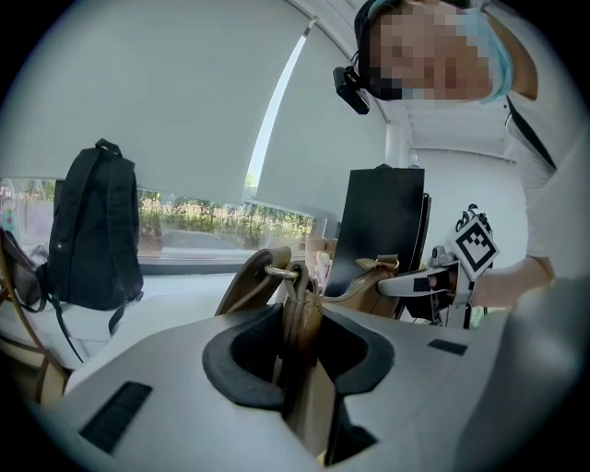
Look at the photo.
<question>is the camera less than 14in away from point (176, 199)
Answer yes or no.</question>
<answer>No.</answer>
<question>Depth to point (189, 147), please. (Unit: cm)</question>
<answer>Roughly 40.1cm.</answer>
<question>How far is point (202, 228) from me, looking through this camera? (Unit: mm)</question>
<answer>Roughly 663mm from the viewpoint.</answer>
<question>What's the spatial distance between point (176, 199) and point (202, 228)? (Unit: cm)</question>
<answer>About 19.8cm apart.</answer>
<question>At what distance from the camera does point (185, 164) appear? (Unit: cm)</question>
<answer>I'd estimate 41.7cm.</answer>
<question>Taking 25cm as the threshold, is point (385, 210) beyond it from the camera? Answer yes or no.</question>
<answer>Yes.</answer>
